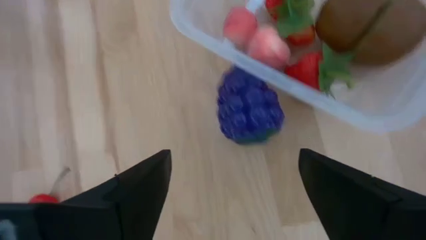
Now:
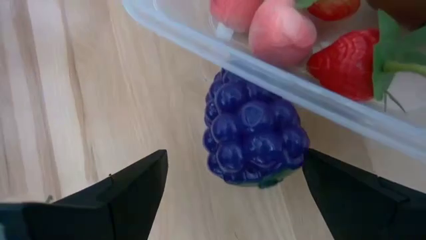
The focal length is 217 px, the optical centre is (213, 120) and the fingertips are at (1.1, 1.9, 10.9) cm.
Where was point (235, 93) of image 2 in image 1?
[242, 81]
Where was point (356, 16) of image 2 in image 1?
[311, 45]
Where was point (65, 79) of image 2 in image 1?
[91, 69]
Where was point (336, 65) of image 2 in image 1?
[300, 71]
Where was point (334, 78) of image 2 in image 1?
[299, 79]
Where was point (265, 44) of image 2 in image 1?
[259, 54]
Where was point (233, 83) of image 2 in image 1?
[240, 75]
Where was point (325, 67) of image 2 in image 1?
[294, 72]
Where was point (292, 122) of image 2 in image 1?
[274, 102]
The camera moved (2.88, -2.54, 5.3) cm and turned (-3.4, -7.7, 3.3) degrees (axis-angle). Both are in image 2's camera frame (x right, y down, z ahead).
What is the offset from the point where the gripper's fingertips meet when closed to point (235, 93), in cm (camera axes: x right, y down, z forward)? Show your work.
Match in image 1: (242, 81)
Lens distortion: small
Corrected for the turn = (242, 81) rotated by (3.4, 7.7, -3.3) degrees = (270, 64)
Disparity in x = 270 - 235 = 35 px
Pixels from centre = 270 - 213 = 57 px
Depth = (focal length × move right - pixels from centre × move ahead) / disparity = (217 × 2.88 - 57 × 5.3) / 35 = (624.96 - 302.1) / 35 = 322.86 / 35 = 9.2 cm
Right of the camera = (x - centre x) × depth / focal length = (235 - 213) × 9.2 / 217 = 0.9 cm
Down from the camera = (y - centre y) × depth / focal length = (93 - 120) × 9.2 / 217 = -1.1 cm
Offset = (right, down, depth) - fingertips = (0.9, -1.1, 9.2) - (1.1, 1.9, 10.9) = (-0.2, -3.0, -1.7) cm
Between the fingers? no
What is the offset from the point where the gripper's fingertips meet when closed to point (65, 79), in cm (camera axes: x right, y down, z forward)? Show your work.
Match in image 1: (91, 69)
Lens distortion: small
Corrected for the turn = (91, 69) rotated by (3.4, 7.7, -3.3) degrees = (123, 65)
Disparity in x = 123 - 65 = 58 px
Pixels from centre = 123 - 213 = -90 px
Depth = (focal length × move right - pixels from centre × move ahead) / disparity = (217 × 2.88 - (-90) × 5.3) / 58 = (624.96 - (-477)) / 58 = 1101.96 / 58 = 19.0 cm
Right of the camera ≈ -13.2 cm
Down from the camera ≈ -3.7 cm
Offset = (right, down, depth) - fingertips = (-13.2, -3.7, 19.0) - (1.1, 1.9, 10.9) = (-14.3, -5.6, 8.1) cm
Between the fingers? no
